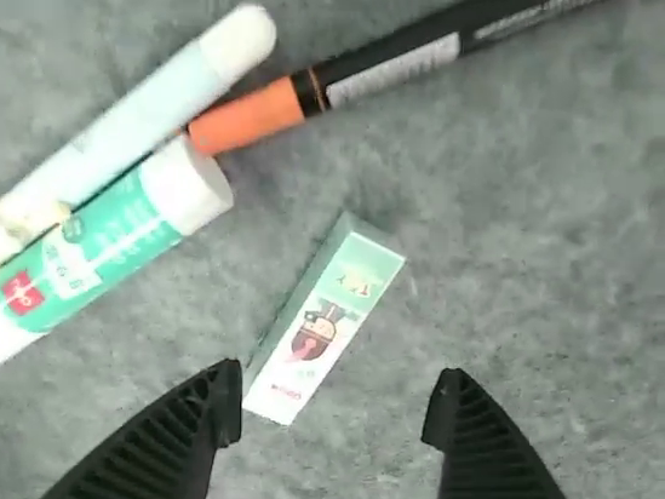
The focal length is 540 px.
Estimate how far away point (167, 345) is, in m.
0.16
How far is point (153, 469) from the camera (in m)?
0.10
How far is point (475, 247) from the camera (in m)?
0.15
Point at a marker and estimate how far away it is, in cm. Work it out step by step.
Pixel: (473, 24)
Endpoints: (383, 38), (401, 82)
Size in pixels = sqrt((401 - 383)^2 + (82 - 38)^2) = 48 px
Actual size: about 1.0 cm
Depth = focal length * actual size / size in pixels = 540 * 1.0 / 48 = 11.2 cm
